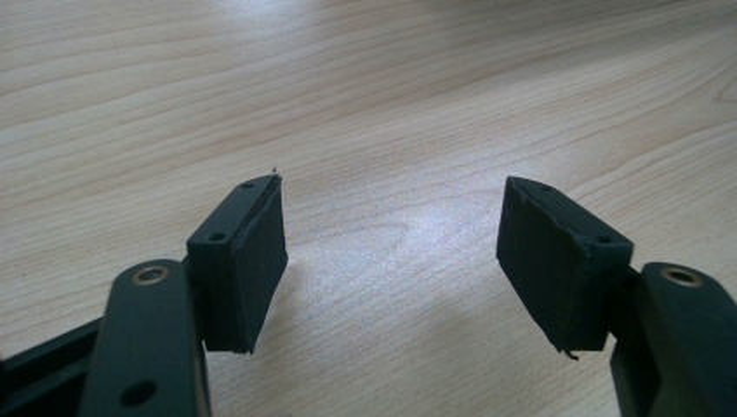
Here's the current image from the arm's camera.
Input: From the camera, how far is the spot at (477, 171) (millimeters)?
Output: 150 mm
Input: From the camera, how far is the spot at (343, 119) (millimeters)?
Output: 157 mm
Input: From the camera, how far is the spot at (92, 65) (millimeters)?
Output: 158 mm
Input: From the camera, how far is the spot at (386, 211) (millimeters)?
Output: 137 mm
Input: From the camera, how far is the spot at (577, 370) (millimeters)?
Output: 115 mm
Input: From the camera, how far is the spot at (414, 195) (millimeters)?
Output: 141 mm
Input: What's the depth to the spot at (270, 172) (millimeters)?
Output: 140 mm
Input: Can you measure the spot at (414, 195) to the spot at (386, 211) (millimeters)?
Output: 13 mm
